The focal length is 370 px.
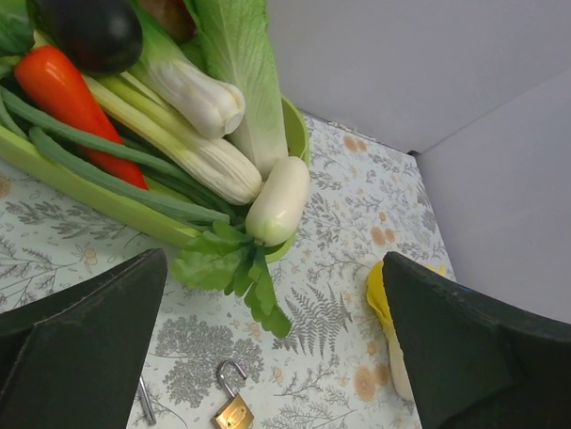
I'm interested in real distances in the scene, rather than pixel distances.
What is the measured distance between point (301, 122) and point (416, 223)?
39.6 centimetres

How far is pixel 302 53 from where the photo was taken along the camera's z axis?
0.583m

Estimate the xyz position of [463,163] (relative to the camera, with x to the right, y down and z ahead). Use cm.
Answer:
(41.5, -12.0, 86.7)

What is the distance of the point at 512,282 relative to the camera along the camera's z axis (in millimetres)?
754

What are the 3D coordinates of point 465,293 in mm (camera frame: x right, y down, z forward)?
(48, 21, 98)

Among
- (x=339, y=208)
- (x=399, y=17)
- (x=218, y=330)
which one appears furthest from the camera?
(x=339, y=208)

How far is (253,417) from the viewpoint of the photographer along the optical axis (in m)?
0.390

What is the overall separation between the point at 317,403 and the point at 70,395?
0.430m

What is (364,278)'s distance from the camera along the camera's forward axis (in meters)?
0.610

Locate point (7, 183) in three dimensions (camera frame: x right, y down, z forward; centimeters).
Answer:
(-26.1, -2.9, 33.7)

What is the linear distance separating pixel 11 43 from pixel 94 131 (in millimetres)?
88

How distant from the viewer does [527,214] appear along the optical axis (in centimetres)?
75.1

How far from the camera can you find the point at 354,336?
1.776 ft

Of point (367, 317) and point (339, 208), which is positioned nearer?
point (367, 317)

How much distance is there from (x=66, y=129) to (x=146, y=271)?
0.801ft

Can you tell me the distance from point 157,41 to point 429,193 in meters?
0.738

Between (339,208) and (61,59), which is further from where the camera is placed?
(339,208)

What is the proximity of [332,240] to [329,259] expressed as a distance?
1.41 inches

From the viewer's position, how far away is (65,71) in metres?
0.306

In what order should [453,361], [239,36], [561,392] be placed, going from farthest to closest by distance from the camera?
[239,36] > [453,361] > [561,392]

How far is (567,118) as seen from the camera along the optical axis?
72.2 cm

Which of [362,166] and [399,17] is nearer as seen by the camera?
[399,17]

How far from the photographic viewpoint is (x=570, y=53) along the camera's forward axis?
27.42 inches
